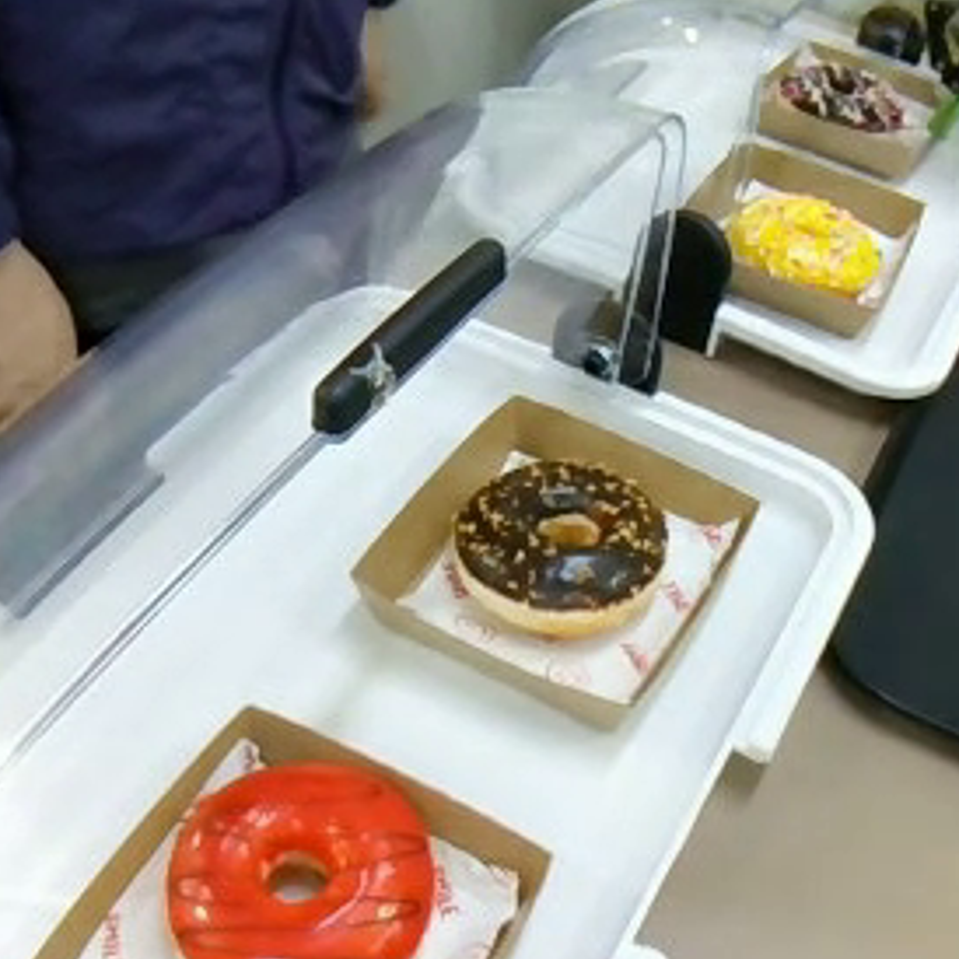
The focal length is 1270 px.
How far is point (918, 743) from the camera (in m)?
0.540
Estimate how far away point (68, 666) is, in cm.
29.0
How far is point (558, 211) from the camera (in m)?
0.417
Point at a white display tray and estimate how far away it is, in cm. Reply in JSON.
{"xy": [267, 628], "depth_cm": 52.3}
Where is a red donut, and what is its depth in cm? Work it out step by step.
Pixel: (330, 827)
Edge pixels: (169, 889), (435, 889)
Span in the image = 435 - 169 = 266 px
True span ≈ 9.2 cm
Depth = focal length * true span / span in the image = 1270 * 9.2 / 266 = 43.9 cm
